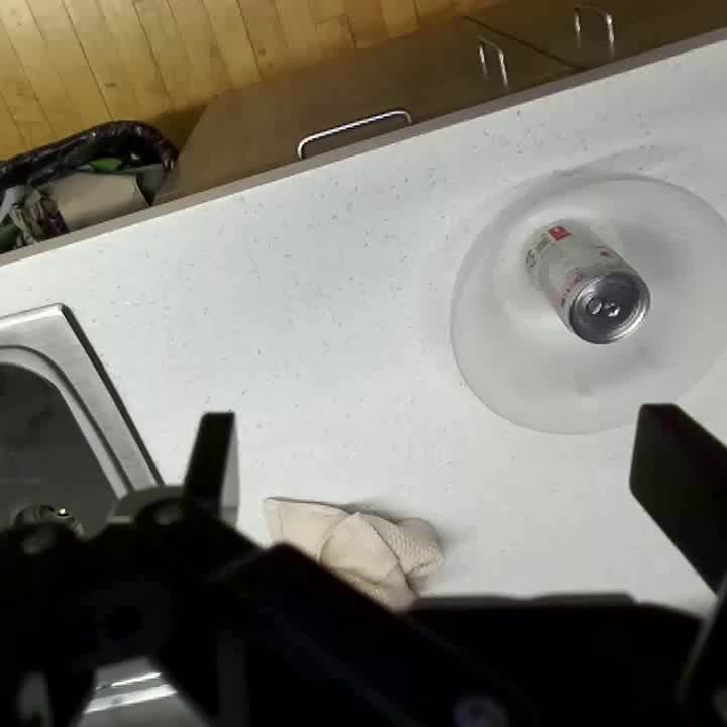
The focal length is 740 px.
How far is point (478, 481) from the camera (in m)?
0.69
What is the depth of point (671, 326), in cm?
56.2
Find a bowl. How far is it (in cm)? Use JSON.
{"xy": [568, 397], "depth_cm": 57.6}
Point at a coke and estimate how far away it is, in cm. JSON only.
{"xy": [586, 279], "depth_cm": 48.2}
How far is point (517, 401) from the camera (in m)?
0.56
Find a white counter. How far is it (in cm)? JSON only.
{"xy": [291, 323], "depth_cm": 61.2}
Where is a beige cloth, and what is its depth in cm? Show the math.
Position in the image: (368, 550)
Edges: (298, 499), (431, 578)
Span in the image = √((431 − 298)² + (578 − 499)²) = 155 px
True span ≈ 14.8 cm
Depth = focal length × true span / span in the image = 740 × 14.8 / 155 = 70.7 cm
